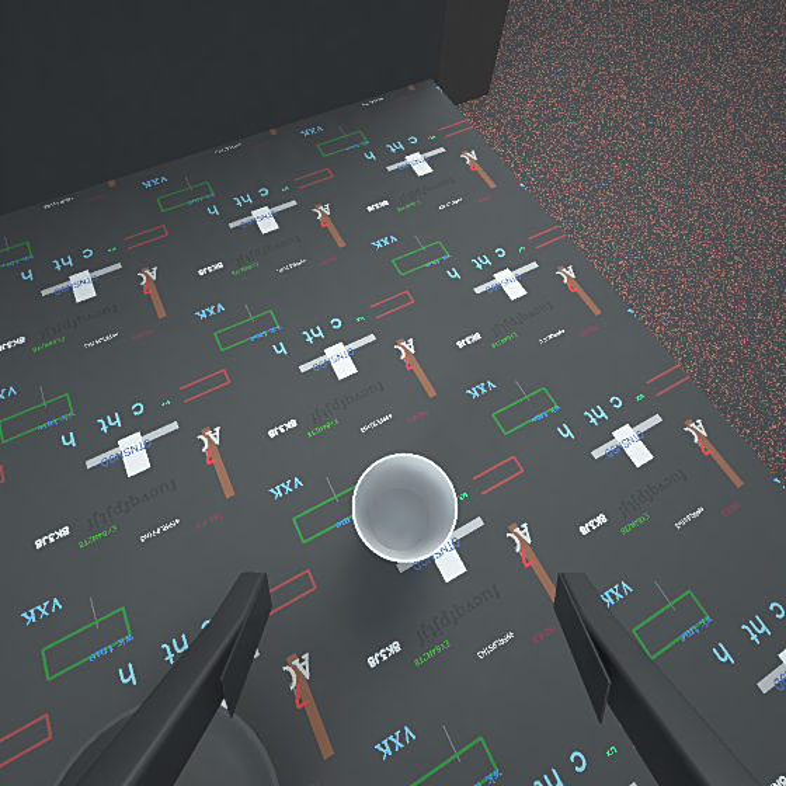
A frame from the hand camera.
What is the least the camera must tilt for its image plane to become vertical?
68°
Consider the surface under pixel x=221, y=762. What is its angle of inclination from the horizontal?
4°
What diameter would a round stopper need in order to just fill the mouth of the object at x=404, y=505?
70 mm
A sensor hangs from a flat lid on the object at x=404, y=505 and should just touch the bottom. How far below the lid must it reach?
97 mm
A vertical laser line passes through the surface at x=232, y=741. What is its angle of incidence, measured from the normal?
38°
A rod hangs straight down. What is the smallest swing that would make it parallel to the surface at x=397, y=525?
90°
